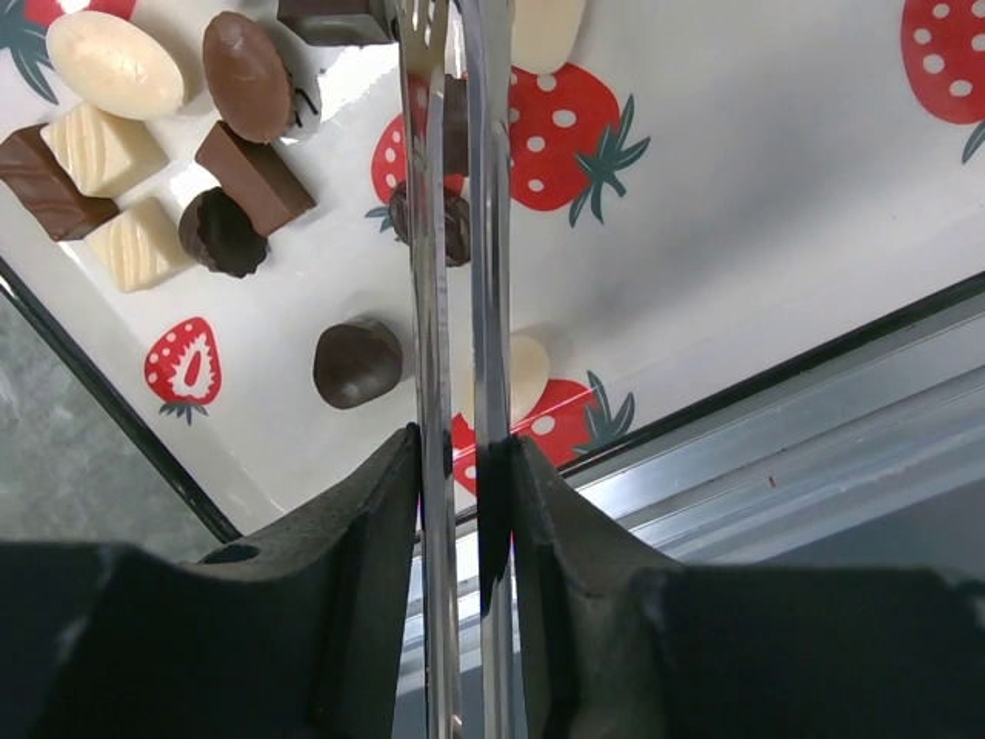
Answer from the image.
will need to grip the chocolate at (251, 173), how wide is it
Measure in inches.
A grasp on the chocolate at (251, 173) requires a jaw opening of about 0.9 inches.
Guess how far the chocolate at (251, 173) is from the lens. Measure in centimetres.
Seen from the camera, the chocolate at (251, 173) lies at a depth of 18.9 centimetres.
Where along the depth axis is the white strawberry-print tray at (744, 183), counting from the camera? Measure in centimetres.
From the viewpoint of this photo, the white strawberry-print tray at (744, 183) is 20.1 centimetres away.
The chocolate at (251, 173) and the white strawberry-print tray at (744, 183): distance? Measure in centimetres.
In the real scene, the chocolate at (251, 173) and the white strawberry-print tray at (744, 183) are separated by 16.1 centimetres, point to point.
